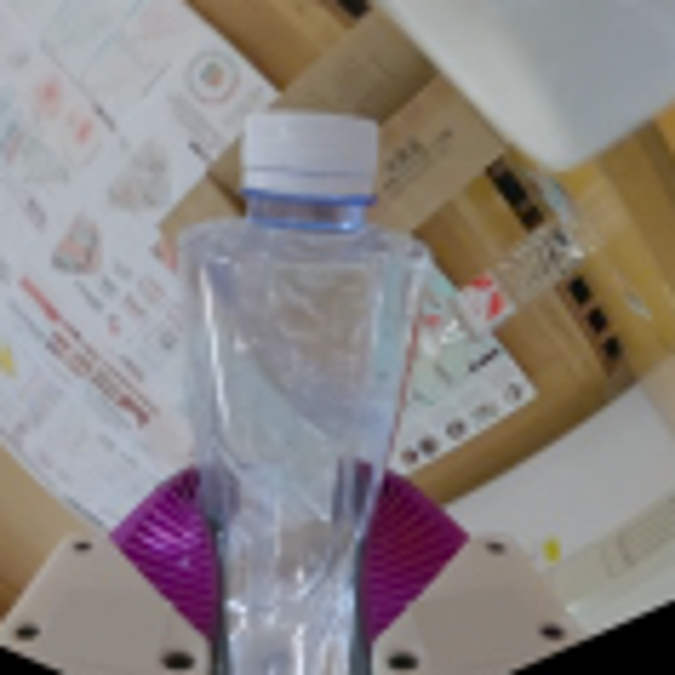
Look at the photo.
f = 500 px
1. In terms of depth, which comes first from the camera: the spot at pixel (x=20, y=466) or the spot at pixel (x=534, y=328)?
spot at pixel (x=534, y=328)
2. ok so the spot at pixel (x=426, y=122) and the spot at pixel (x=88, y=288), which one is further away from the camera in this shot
spot at pixel (x=88, y=288)
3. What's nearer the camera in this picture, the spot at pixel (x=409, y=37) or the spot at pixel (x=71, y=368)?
spot at pixel (x=409, y=37)
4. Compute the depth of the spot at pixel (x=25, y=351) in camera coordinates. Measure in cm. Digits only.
98.3
